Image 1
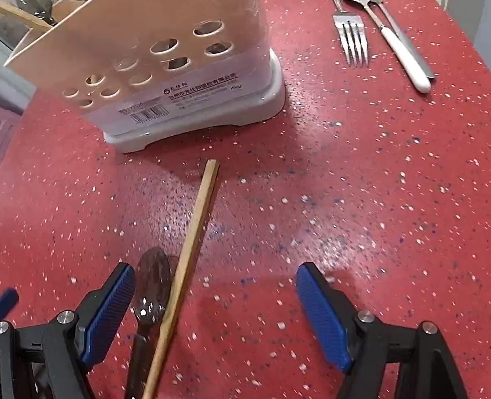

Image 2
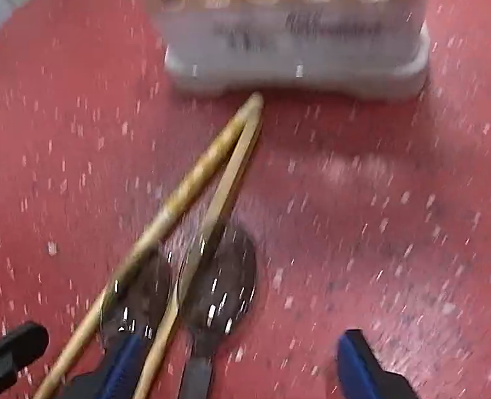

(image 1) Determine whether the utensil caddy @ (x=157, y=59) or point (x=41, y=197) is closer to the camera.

the utensil caddy @ (x=157, y=59)

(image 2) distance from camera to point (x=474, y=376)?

about 12.2 centimeters

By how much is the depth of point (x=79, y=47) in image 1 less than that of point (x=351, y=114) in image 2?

11.2 centimeters

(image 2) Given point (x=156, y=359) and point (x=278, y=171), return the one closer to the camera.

point (x=156, y=359)

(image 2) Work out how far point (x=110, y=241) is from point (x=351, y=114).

about 14.1 centimeters

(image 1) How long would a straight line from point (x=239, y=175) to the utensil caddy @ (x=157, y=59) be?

about 8.8 centimeters

